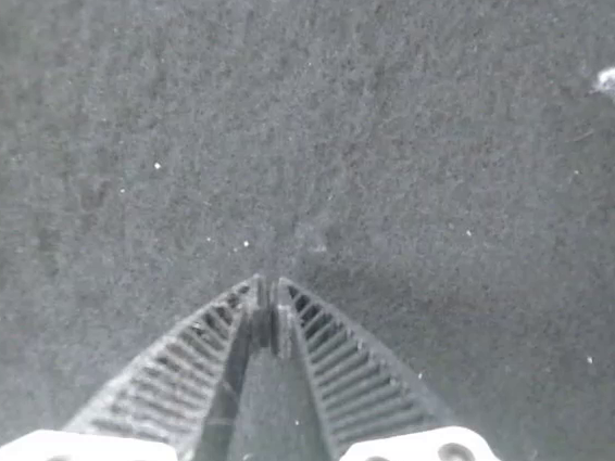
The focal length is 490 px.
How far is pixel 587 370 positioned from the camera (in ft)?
0.432

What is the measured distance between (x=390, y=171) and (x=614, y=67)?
67mm

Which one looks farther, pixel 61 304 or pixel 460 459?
pixel 61 304

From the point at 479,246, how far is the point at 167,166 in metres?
0.089

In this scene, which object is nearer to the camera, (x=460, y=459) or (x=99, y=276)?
(x=460, y=459)

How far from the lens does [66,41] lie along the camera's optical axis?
140 millimetres

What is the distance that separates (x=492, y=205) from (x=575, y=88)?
39mm

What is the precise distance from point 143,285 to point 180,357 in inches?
1.43

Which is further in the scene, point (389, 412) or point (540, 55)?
point (540, 55)

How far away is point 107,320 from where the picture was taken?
0.132m

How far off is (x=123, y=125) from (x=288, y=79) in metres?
0.048

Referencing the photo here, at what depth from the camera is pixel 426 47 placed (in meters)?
0.138

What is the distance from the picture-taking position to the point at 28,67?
0.140 metres

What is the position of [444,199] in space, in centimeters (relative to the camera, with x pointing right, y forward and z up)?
(3.8, 13.7, 0.9)

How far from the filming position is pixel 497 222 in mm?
136

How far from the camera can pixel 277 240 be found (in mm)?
134

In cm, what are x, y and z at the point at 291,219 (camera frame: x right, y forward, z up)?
(-0.4, 13.6, 0.3)

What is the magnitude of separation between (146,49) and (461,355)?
121 millimetres

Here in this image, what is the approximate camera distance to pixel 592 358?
0.132 meters

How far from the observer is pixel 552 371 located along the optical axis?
132 millimetres

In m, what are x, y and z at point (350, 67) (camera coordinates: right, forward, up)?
(0.012, 0.138, 0.046)
